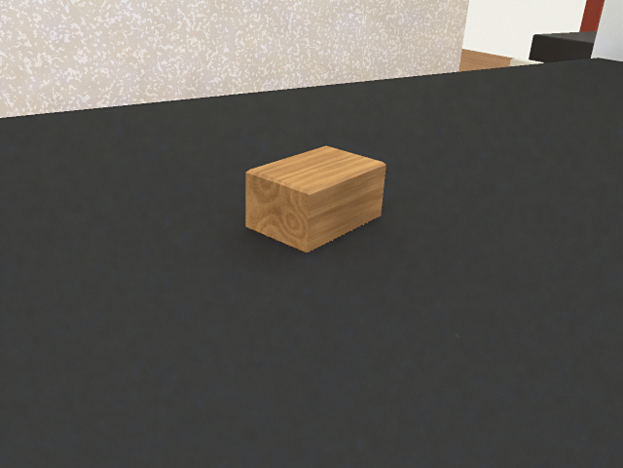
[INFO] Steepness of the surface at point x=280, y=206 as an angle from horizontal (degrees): 90
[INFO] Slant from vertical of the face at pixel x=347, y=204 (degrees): 0
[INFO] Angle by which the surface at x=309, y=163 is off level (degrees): 0
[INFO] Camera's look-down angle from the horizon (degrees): 25
